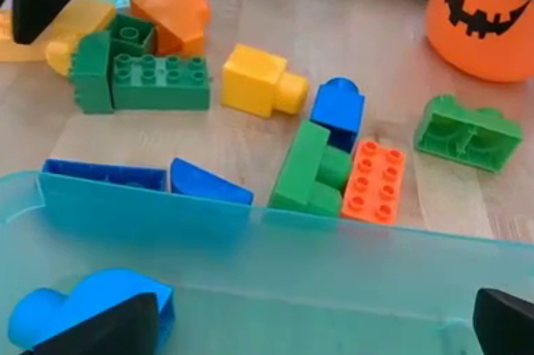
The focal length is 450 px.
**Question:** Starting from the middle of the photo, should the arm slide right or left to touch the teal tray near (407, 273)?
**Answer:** right

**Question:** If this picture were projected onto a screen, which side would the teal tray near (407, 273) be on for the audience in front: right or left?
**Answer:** right

